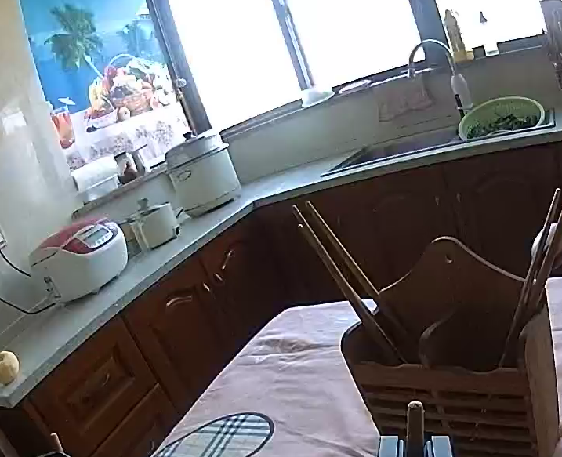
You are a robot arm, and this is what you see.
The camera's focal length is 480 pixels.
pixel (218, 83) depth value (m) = 2.4
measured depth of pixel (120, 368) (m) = 1.1
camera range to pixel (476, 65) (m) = 1.7
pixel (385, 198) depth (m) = 1.5
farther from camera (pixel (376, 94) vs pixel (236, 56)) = pixel (236, 56)
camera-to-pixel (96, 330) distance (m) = 1.1
